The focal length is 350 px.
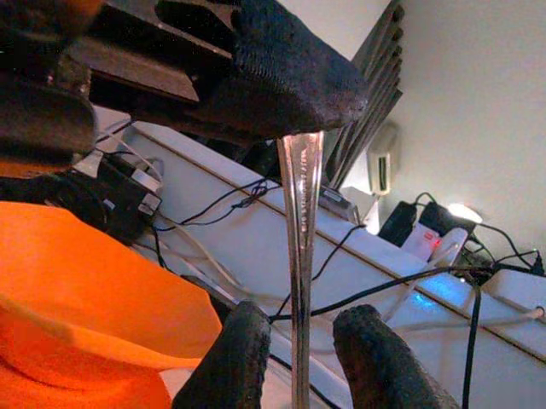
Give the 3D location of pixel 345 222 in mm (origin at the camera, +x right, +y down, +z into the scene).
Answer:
(110, 26, 528)

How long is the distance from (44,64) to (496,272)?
0.531m

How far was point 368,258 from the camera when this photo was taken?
1.660ft

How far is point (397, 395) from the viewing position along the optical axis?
6.6cm

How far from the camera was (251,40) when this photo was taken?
61 mm

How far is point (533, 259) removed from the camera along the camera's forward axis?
1.500ft

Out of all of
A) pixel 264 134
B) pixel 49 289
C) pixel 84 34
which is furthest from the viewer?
pixel 49 289

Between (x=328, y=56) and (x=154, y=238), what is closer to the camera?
(x=328, y=56)

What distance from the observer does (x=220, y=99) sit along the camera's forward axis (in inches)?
2.55

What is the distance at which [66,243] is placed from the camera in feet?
0.933

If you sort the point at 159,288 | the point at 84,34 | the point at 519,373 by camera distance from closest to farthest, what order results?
the point at 84,34 → the point at 159,288 → the point at 519,373

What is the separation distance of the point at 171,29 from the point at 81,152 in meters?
0.027

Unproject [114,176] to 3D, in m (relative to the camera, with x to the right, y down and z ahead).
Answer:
(-0.263, -0.049, 0.567)

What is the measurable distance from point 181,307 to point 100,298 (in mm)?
68

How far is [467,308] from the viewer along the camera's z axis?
44.2 centimetres

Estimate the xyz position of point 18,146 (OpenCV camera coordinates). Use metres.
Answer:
(-0.042, -0.010, 0.056)

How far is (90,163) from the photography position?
1.807 ft

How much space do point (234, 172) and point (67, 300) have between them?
38.6cm

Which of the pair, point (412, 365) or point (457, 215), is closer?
point (412, 365)

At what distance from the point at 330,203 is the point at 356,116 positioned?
1.389 ft

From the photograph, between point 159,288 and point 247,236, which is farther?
point 247,236

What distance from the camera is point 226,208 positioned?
0.611 metres

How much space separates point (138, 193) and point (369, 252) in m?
0.386
